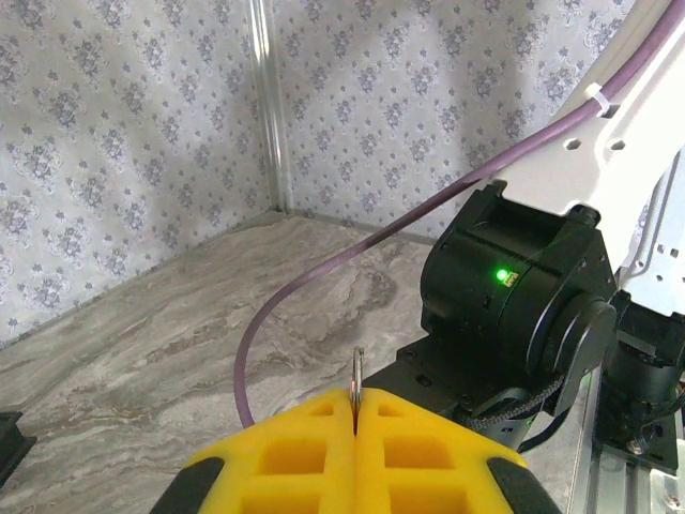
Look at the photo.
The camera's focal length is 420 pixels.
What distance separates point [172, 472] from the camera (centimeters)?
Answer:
Around 41.3 centimetres.
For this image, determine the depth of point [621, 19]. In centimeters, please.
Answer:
Around 59.1 centimetres.
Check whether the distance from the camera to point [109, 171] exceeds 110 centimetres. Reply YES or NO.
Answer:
NO.
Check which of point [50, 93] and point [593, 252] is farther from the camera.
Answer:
Point [50, 93].
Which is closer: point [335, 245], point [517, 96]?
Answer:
Point [517, 96].
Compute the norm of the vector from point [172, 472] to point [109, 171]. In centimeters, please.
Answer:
Around 50.9 centimetres.
